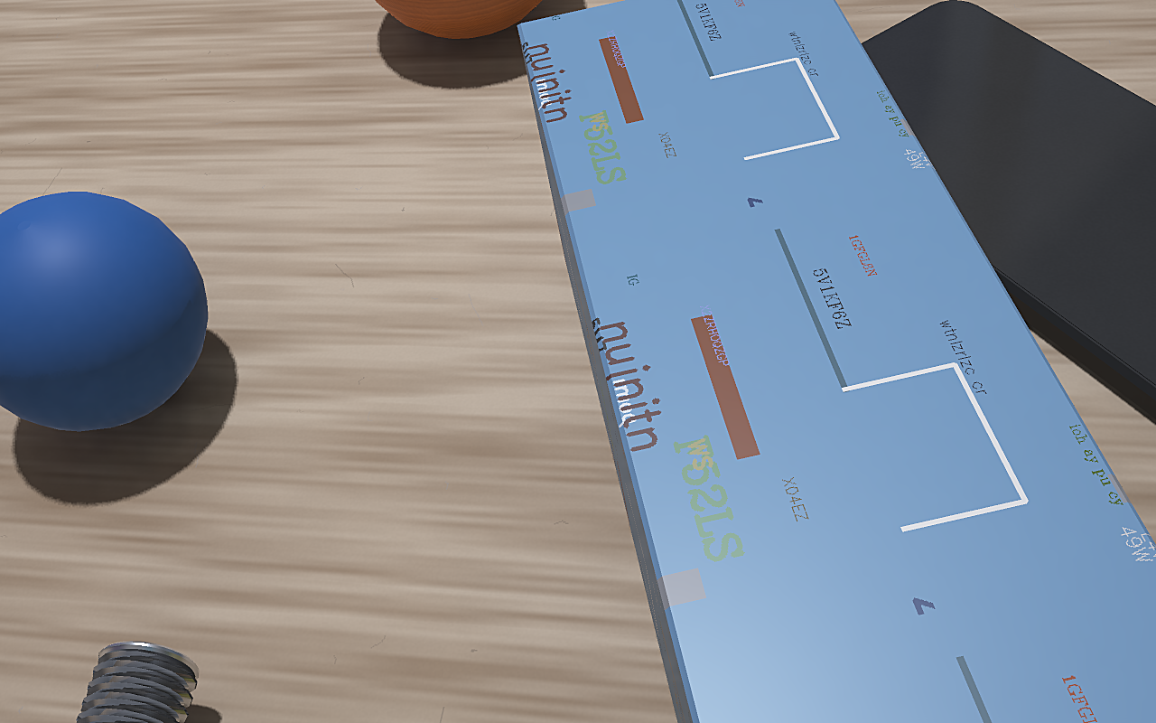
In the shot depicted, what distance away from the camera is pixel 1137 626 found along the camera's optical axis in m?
0.148

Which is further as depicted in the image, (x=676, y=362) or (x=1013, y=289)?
(x=1013, y=289)

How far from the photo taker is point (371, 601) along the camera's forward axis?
0.250 metres

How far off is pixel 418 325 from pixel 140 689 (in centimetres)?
11.6

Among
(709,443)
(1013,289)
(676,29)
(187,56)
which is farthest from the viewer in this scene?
(187,56)

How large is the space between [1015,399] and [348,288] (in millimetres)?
190

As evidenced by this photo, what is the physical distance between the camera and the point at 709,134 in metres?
0.221

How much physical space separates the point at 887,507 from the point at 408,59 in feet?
0.860

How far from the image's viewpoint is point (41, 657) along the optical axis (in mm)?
252

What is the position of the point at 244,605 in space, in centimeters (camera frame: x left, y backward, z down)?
(7.3, -25.4, 5.3)

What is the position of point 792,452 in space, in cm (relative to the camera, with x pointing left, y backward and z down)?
(-3.2, -17.2, 1.3)

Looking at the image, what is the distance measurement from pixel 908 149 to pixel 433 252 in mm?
146

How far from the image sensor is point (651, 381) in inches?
7.26

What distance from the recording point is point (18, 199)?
0.357 meters

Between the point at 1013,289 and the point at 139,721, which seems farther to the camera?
the point at 1013,289

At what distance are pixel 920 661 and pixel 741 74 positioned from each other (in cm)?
12.6

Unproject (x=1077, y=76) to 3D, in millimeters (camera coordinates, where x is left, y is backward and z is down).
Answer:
(-135, -315, -77)

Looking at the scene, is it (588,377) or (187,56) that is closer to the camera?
(588,377)

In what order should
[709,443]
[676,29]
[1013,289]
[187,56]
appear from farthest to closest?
1. [187,56]
2. [1013,289]
3. [676,29]
4. [709,443]

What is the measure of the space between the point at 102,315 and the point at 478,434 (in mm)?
87

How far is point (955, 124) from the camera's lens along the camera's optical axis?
30.9 centimetres

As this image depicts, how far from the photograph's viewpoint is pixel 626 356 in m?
0.188

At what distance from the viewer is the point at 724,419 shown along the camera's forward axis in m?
0.178
